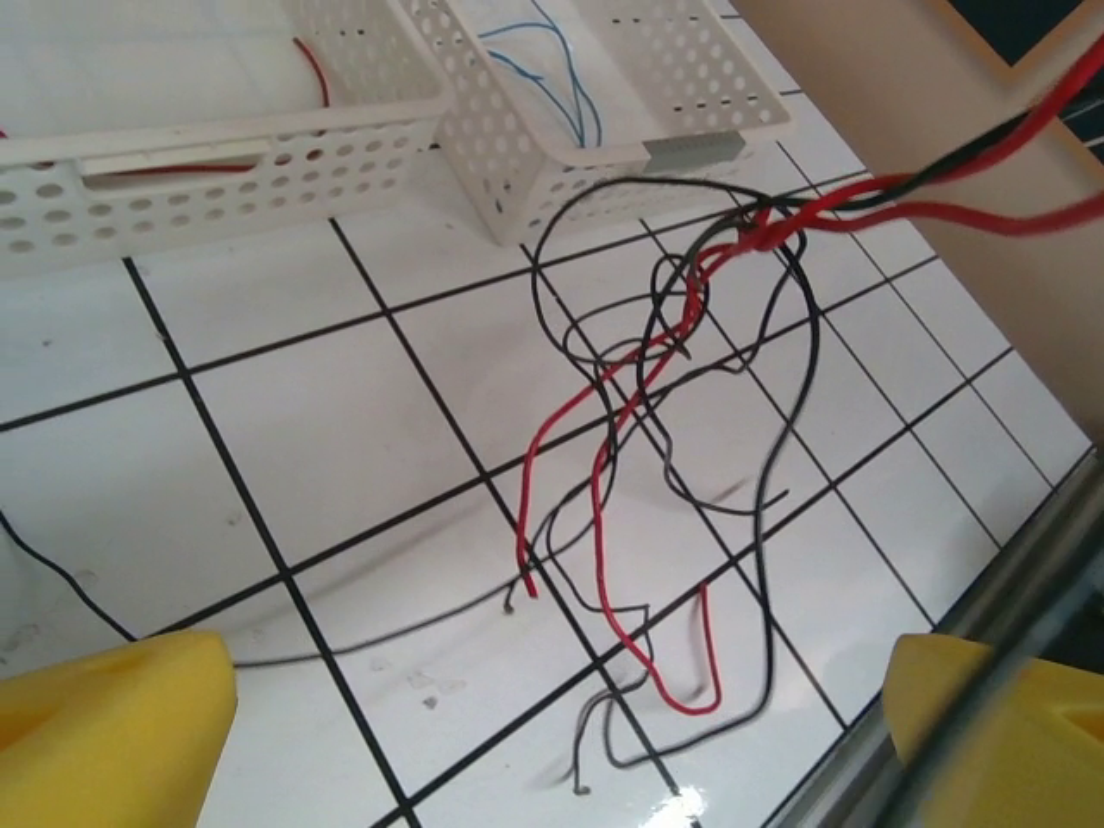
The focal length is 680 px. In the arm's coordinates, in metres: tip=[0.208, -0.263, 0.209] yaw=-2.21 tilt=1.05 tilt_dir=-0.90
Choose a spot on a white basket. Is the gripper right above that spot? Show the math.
White basket: at (116, 87)
Going straight down, the gripper lands at: (338, 761)
Gap right in the image ≈ -0.159 m
Gap up in the image ≈ 0.302 m
Image right, in the arm's axes = (cos(yaw), sin(yaw)) = (cos(-2.21), sin(-2.21)) = (-0.597, -0.803)
Image up, in the arm's axes = (-sin(yaw), cos(yaw)) = (0.803, -0.597)
Move = gap right × image right + gap up × image up = -0.159 × (-0.597, -0.803) + 0.302 × (0.803, -0.597) = (0.337, -0.053) m
Goal = tip + move = (0.208, -0.263) + (0.337, -0.053) = (0.545, -0.316) m
Distance to move = √(0.337² + (-0.053)²) = 0.341 m
Lined up (within 0.02 m)? 0.341 ≥ 0.02, so no
